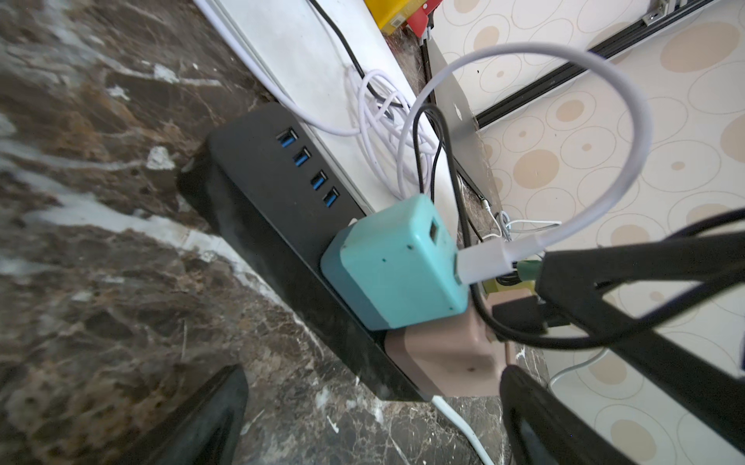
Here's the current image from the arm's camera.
Are my fingertips within 3.7 centimetres of the power strip seen at (259,192)? Answer yes or no. No
